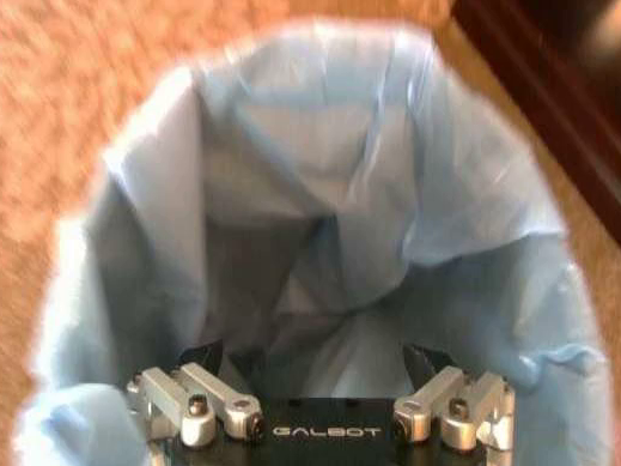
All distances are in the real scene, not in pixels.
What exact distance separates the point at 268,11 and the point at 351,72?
0.40 metres

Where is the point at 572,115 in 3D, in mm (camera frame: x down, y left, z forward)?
(-115, -340, 516)

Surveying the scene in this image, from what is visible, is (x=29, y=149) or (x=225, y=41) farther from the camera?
(x=225, y=41)

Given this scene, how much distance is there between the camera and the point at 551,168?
1.811 ft

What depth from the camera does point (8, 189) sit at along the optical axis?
1.317 feet

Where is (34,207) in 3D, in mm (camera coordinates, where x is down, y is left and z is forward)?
(-20, 296, 401)

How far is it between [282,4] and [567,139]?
1.367 ft

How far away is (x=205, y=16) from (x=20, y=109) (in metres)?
0.24

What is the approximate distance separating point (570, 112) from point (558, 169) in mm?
64

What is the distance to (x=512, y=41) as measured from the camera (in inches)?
21.27

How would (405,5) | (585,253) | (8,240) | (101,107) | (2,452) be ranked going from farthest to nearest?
1. (405,5)
2. (585,253)
3. (101,107)
4. (8,240)
5. (2,452)

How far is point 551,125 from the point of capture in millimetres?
540

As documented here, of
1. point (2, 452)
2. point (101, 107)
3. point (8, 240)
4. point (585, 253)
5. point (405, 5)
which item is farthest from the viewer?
point (405, 5)

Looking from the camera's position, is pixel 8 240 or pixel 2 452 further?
pixel 8 240

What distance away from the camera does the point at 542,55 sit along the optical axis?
1.701 ft

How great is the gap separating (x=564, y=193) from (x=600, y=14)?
17.1 cm

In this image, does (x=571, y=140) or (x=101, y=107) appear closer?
(x=101, y=107)

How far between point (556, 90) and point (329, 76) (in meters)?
0.45

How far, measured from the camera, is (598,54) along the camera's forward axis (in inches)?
18.64

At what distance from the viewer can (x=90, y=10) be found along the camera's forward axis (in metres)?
0.49

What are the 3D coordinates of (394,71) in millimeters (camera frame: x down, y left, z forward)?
(-63, -43, 202)

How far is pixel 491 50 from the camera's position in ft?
1.87

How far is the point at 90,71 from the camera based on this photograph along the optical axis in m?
0.46
